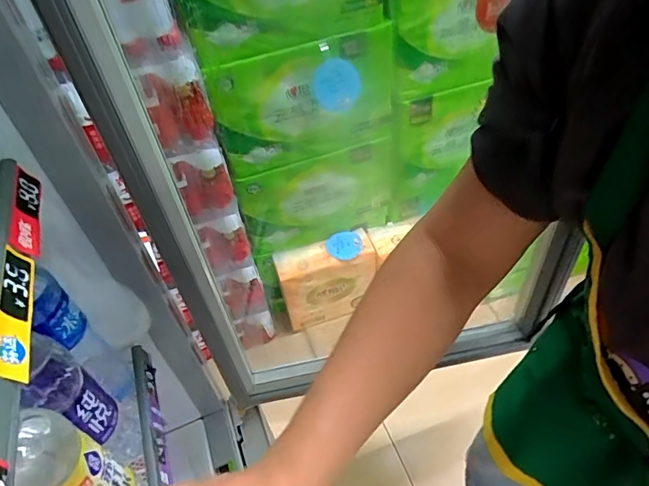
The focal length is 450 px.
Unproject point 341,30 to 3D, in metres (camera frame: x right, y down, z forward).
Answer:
(0.034, -0.426, 0.898)

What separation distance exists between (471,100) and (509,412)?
786 millimetres

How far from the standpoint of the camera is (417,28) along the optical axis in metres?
0.92

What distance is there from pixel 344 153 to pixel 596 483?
79.6cm

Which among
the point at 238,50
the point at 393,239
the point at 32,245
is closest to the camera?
the point at 32,245

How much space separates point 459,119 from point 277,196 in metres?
0.49

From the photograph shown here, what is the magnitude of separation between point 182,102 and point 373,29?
0.40m

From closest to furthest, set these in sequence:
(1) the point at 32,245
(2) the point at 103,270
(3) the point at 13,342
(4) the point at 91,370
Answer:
(3) the point at 13,342, (1) the point at 32,245, (4) the point at 91,370, (2) the point at 103,270

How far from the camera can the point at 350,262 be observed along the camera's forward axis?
3.740 ft

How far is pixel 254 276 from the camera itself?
45.12 inches

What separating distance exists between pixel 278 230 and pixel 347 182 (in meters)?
0.22

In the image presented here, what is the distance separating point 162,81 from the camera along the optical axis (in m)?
0.78

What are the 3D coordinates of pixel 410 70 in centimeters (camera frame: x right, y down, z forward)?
(18.8, -37.8, 98.0)

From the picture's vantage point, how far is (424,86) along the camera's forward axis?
1027 mm

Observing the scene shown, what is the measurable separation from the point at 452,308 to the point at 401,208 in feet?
2.96

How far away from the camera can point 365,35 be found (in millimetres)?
903

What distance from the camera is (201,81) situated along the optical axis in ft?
2.56

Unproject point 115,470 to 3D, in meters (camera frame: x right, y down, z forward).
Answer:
(-0.173, 0.189, 0.371)

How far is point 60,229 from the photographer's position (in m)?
0.45

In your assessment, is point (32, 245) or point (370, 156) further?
point (370, 156)

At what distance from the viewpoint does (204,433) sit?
755 mm

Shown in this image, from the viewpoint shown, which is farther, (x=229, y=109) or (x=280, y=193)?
(x=280, y=193)

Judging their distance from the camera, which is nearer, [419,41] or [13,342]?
[13,342]
